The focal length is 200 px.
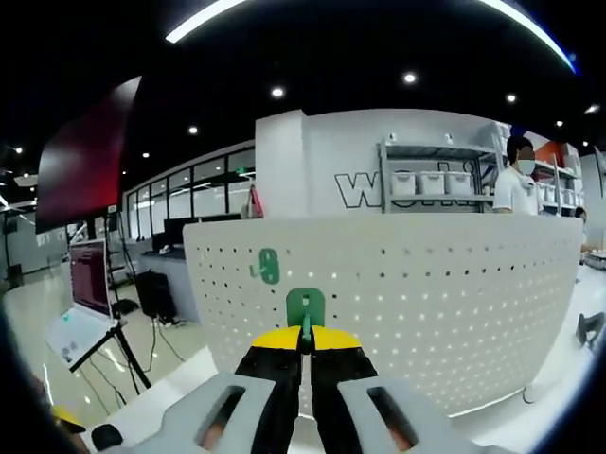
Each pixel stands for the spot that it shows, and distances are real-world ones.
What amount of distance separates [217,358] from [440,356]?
0.38m

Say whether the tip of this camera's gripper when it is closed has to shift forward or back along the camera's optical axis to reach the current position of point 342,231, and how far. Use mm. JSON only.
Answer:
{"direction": "forward", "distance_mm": 77}

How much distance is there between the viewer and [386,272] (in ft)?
0.64

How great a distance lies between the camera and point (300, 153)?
2398mm

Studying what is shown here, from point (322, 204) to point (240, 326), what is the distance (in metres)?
2.49

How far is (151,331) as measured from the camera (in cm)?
153.6

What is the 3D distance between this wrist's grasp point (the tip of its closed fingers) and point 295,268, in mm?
103

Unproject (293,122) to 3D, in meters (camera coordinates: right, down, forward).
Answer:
(-0.179, -1.501, 2.386)

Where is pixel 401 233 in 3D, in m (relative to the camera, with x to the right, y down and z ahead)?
(0.096, -0.001, 0.186)

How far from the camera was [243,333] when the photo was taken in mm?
269

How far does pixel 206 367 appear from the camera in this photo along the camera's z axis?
0.39 metres

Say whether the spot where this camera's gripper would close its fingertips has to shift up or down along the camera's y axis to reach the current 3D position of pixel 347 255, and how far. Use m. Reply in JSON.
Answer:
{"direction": "up", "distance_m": 0.033}

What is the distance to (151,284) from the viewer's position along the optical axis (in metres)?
1.79

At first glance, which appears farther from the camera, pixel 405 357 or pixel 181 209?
pixel 181 209

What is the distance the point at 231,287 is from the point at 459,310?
11.78 inches

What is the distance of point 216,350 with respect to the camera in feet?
0.99

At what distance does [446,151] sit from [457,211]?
2.678 ft

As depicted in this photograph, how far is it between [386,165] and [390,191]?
279mm

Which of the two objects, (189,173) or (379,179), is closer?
(379,179)

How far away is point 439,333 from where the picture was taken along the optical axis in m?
0.18

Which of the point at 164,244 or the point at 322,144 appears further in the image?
the point at 322,144

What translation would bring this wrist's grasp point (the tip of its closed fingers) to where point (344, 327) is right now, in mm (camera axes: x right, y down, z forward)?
(34, 56, 90)

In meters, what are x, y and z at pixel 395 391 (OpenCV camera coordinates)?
(0.029, 0.051, 0.045)

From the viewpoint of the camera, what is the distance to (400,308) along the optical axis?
19.4cm

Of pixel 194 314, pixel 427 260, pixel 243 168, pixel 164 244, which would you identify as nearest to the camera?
pixel 427 260

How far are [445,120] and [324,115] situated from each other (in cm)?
181.4

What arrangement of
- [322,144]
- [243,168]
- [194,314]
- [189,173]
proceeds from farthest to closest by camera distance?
[189,173] > [243,168] > [322,144] > [194,314]
